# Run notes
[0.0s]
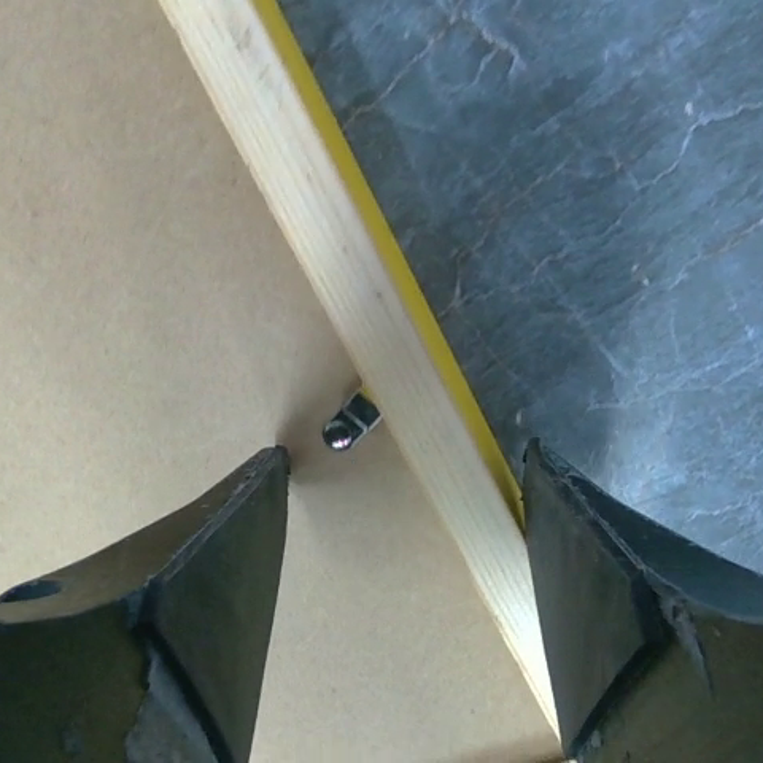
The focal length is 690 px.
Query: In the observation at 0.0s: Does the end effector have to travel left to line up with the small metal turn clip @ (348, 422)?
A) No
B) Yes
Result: B)
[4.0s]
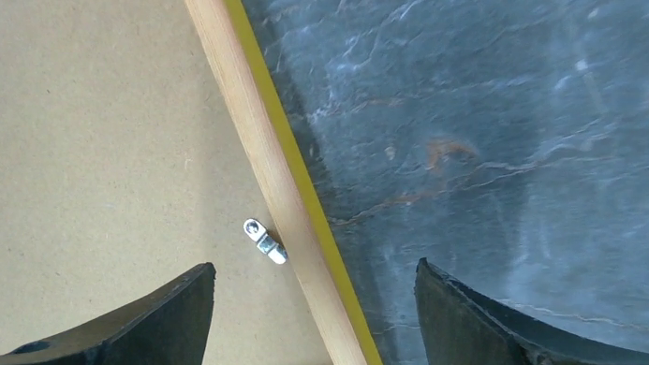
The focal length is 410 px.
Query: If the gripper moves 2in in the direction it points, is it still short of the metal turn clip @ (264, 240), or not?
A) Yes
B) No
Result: B)
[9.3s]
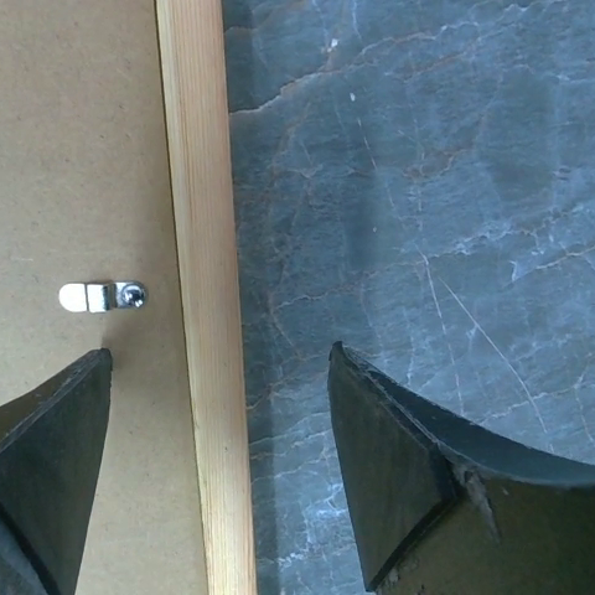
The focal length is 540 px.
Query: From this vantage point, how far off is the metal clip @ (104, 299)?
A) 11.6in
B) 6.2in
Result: B)
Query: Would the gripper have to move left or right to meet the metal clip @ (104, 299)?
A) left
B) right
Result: A)
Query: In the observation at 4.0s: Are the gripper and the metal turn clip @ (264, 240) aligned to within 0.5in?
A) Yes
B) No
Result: B)
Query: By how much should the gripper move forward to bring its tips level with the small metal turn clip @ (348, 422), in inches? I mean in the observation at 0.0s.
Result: 0.4in
